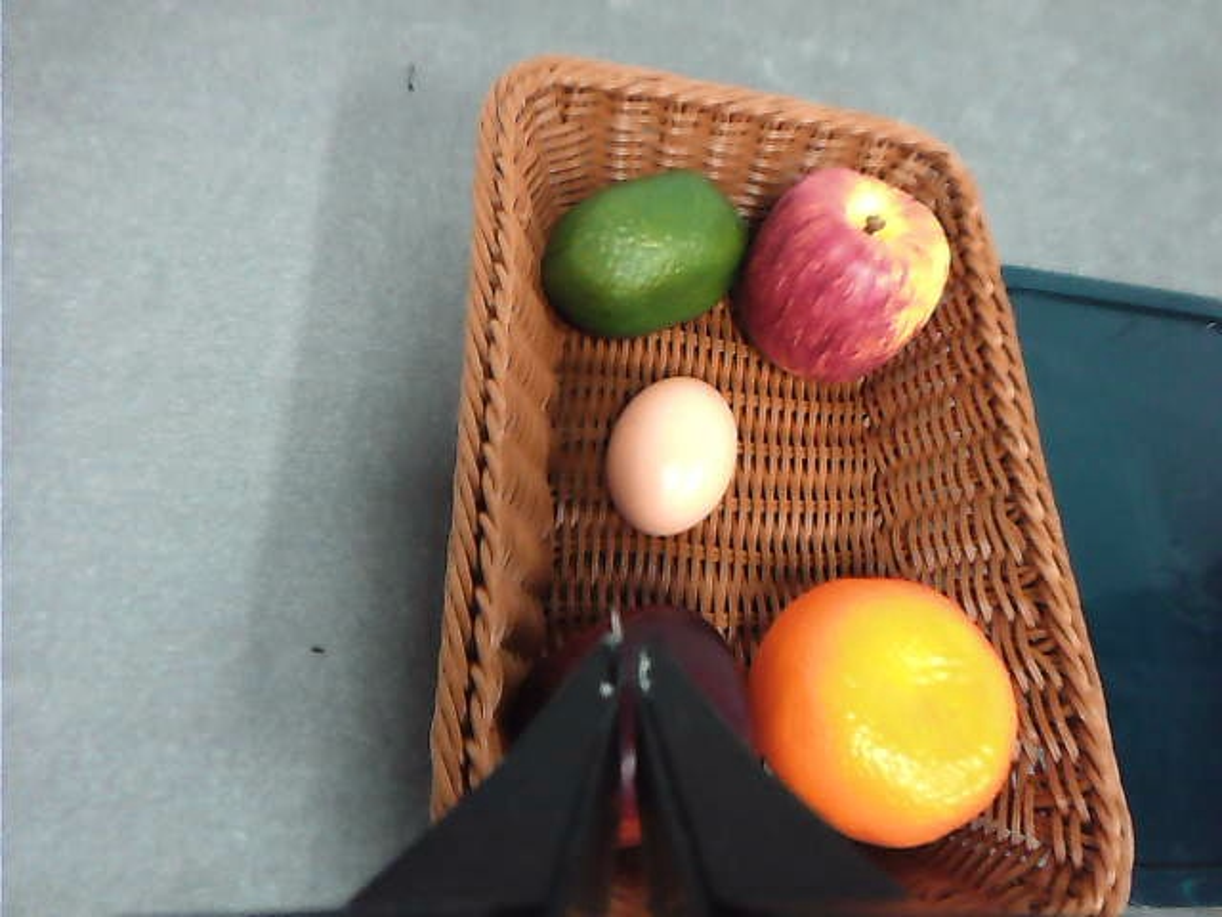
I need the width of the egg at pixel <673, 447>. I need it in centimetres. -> 4.4 cm
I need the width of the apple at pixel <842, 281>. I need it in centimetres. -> 6.8 cm
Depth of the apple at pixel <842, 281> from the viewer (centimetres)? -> 29.6 cm
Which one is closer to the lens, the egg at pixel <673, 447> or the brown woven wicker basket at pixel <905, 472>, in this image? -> The egg
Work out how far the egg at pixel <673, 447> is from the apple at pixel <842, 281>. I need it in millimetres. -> 82 mm
